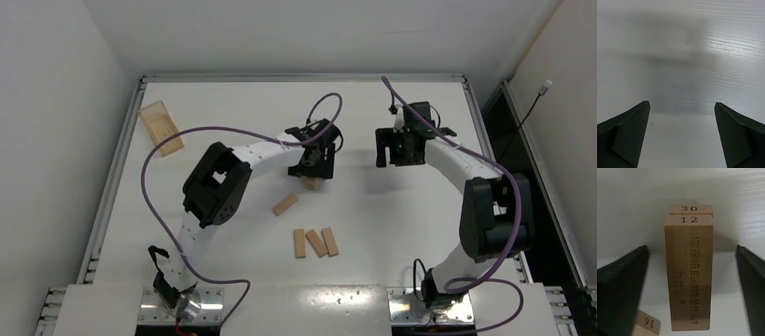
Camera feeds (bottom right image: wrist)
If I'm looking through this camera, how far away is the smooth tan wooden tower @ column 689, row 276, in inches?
4.5 inches
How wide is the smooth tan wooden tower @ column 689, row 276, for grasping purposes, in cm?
2.5 centimeters
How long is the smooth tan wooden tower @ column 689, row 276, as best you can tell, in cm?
8.1 centimeters
